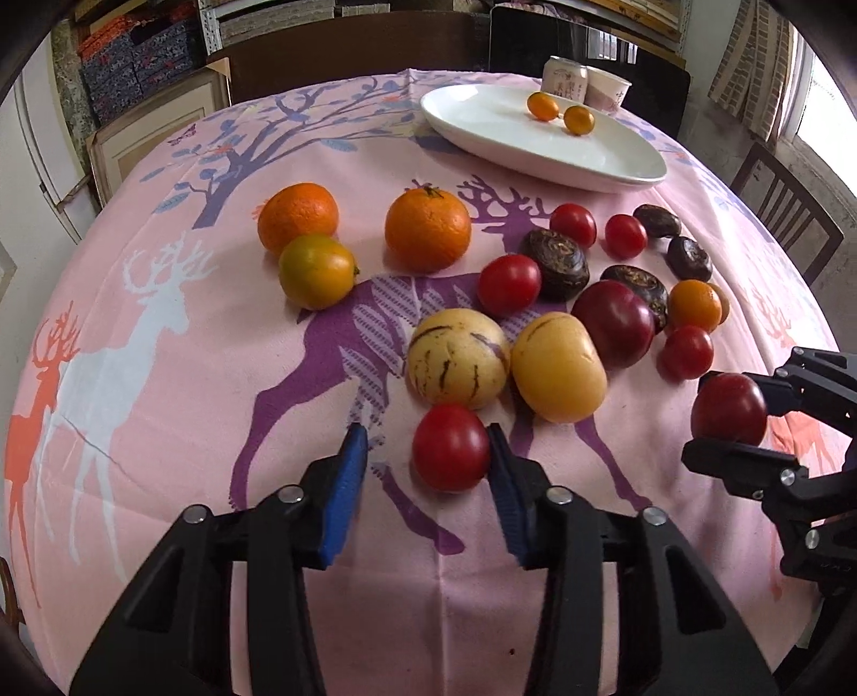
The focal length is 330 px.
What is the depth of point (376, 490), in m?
0.12
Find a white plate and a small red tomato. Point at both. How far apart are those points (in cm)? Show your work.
White plate: at (489, 121), depth ~ 28.4 cm
Small red tomato: at (510, 281), depth ~ 14.0 cm
Offset in the image plane ~ 21.8 cm
Depth offset = 28.4 - 14.0 = 14.4 cm
Total distance = sqrt(offset in the image plane**2 + depth offset**2) = sqrt(21.8**2 + 14.4**2) = 26.1 cm
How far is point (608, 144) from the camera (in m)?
0.28
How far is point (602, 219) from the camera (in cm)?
20.7
